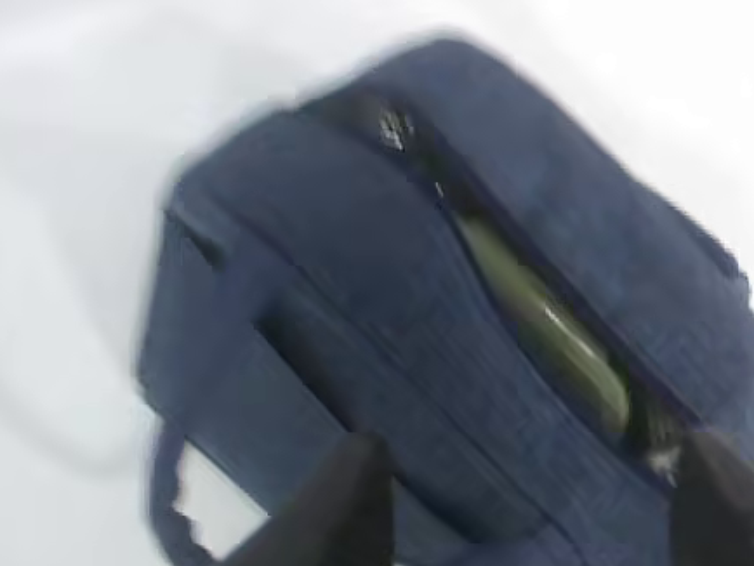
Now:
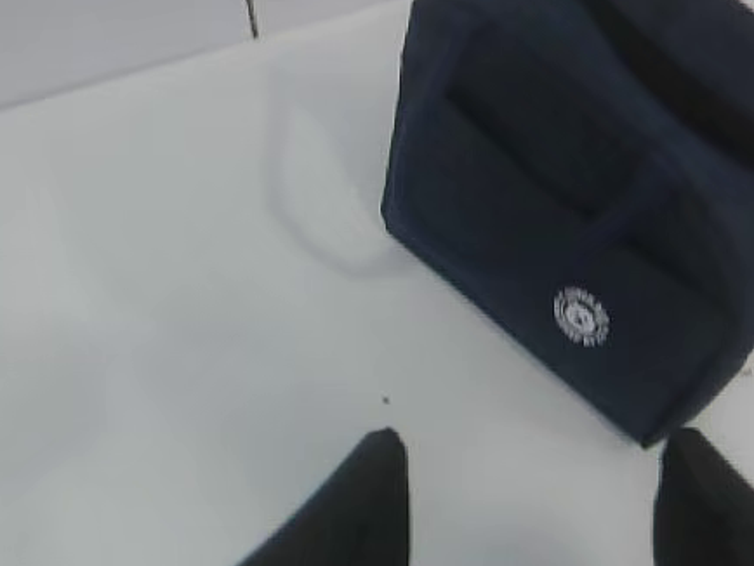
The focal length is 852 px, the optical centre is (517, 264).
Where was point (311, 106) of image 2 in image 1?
[28, 185]
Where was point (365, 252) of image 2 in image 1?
[111, 433]
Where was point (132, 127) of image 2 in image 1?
out of view
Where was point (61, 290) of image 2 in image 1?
out of view
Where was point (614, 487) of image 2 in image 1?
out of view
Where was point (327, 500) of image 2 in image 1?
on the gripper
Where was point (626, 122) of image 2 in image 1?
[537, 476]
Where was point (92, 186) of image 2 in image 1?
out of view
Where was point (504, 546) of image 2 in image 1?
out of view
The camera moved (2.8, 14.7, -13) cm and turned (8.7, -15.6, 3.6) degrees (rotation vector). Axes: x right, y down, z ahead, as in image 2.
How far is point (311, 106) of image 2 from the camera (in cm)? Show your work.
Same point in image 1: (28, 185)
Lens distortion: small
Corrected for the turn = (28, 185) rotated by (-8.7, 15.6, -3.6) degrees = (301, 338)
Parallax in y = 338 − 106 = 232 px
Pixels from centre = 338 − 264 = 74 px
Depth = (focal length × move down − pixels from centre × move ahead) / parallax = (852 × 14.7 − 74 × (-13)) / 232 = (12524.4 − (-962)) / 232 = 13486.4 / 232 = 58.1 cm
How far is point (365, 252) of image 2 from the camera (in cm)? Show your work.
Same point in image 1: (111, 433)
Lens distortion: small
Corrected for the turn = (111, 433) rotated by (-8.7, 15.6, -3.6) degrees = (372, 570)
Parallax in y = 570 − 252 = 318 px
Pixels from centre = 570 − 264 = 306 px
Depth = (focal length × move down − pixels from centre × move ahead) / parallax = (852 × 14.7 − 306 × (-13)) / 318 = (12524.4 − (-3978)) / 318 = 16502.4 / 318 = 51.9 cm
